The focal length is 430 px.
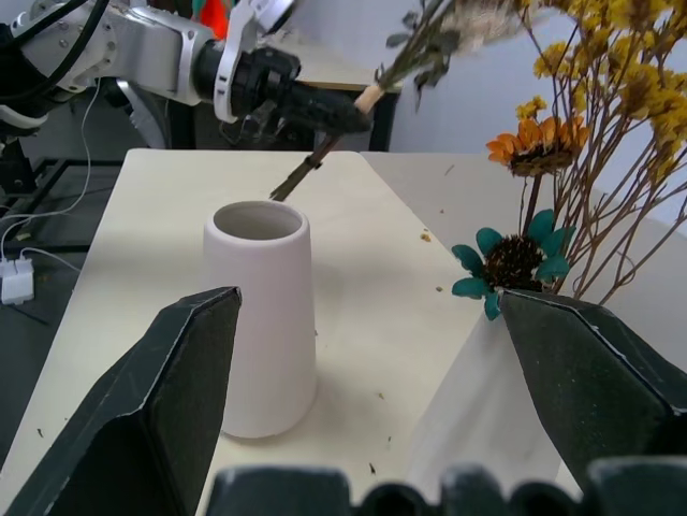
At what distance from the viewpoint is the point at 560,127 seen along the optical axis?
0.490 ft

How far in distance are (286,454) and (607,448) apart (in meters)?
0.243

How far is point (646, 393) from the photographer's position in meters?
0.060

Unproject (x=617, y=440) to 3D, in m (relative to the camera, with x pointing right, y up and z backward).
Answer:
(0.044, -0.028, -0.065)

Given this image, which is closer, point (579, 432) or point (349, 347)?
point (579, 432)

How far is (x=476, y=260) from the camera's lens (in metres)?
0.177

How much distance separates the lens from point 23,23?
0.924 ft

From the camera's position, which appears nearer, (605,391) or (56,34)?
(605,391)

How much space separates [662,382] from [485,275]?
0.111 m

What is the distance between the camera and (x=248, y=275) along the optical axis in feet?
0.732

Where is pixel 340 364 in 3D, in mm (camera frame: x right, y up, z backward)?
(2, -87, -347)

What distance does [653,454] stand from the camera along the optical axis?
0.197 ft

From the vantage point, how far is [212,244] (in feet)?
0.743

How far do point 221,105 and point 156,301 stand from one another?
0.620 ft

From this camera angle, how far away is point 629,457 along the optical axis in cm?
6.3

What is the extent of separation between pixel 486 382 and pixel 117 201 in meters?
0.527

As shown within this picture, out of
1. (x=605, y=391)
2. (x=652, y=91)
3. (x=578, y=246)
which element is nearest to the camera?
(x=605, y=391)

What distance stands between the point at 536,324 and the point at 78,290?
0.416 metres

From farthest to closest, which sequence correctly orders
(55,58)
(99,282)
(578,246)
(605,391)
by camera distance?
(99,282) > (55,58) > (578,246) > (605,391)

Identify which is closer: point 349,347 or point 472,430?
point 472,430

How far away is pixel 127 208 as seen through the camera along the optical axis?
1.765 feet

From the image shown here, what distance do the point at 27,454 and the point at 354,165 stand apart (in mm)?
627

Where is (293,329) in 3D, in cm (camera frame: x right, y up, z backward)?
(-2.7, -4.2, -25.0)
